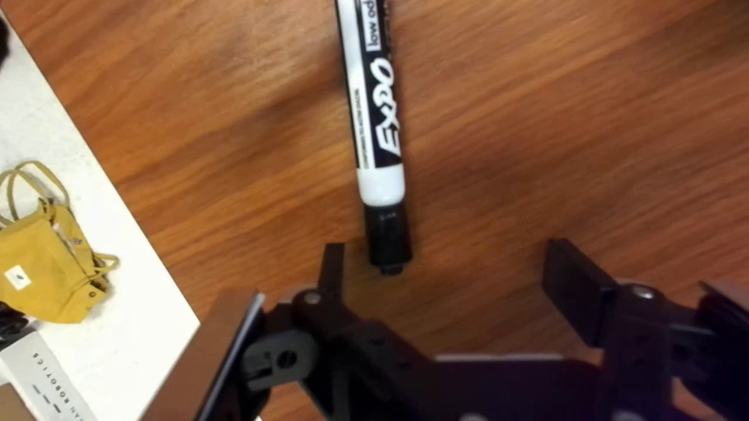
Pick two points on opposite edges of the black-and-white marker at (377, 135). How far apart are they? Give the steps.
Physical size ~ 1.6 cm
Edges: (353, 138), (399, 134)
Apparent size = sqrt((399 - 353)**2 + (138 - 134)**2) = 46 px
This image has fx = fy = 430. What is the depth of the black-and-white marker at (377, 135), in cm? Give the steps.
Depth = focal length * physical size / apparent size = 430 * 1.6 / 46 = 15.0 cm
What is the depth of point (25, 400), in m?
1.085
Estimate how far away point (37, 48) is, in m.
0.170
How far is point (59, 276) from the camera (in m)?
1.020
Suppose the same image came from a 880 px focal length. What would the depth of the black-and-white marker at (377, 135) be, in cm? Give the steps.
Depth = focal length * physical size / apparent size = 880 * 1.6 / 46 = 30.6 cm
